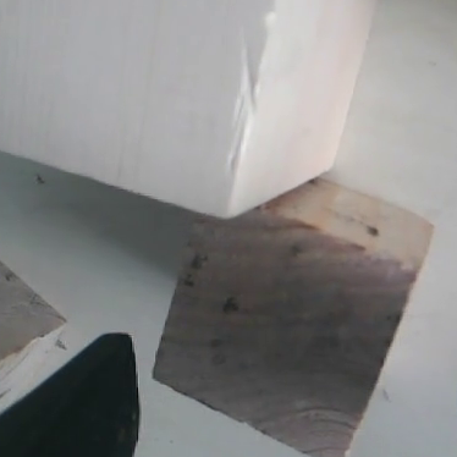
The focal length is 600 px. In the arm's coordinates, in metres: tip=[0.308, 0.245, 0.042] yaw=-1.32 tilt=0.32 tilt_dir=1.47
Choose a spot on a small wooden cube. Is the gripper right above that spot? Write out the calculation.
Small wooden cube: pixel (292, 291)
Spot straight below the gripper: (309, 358)
Gap right in the image ≈ -0.005 m
Gap up in the image ≈ 0.015 m
Image right, in the arm's axes = (cos(yaw), sin(yaw)) = (cos(-1.32), sin(-1.32)) = (0.248, -0.969)
Image up, in the arm's axes = (-sin(yaw), cos(yaw)) = (0.969, 0.248)
Move = gap right · image right + gap up · image up = -0.005 · (0.248, -0.969) + 0.015 · (0.969, 0.248) = (0.013, 0.009) m
Target = tip + move = (0.308, 0.245) + (0.013, 0.009) = (0.321, 0.254) m
Length of the move = √(0.013² + 0.009²) = 0.016 m
Lined up (within 0.02 m)? 0.016 < 0.02, so yes
